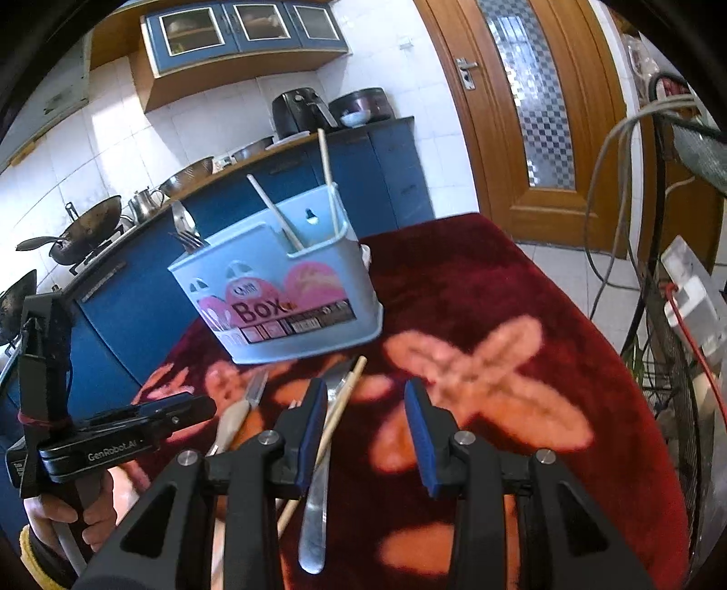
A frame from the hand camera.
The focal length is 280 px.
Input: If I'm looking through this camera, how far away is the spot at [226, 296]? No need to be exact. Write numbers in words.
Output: ten inches
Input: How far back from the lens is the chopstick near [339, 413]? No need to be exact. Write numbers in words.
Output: eight inches
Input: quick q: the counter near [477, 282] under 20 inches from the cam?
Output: yes
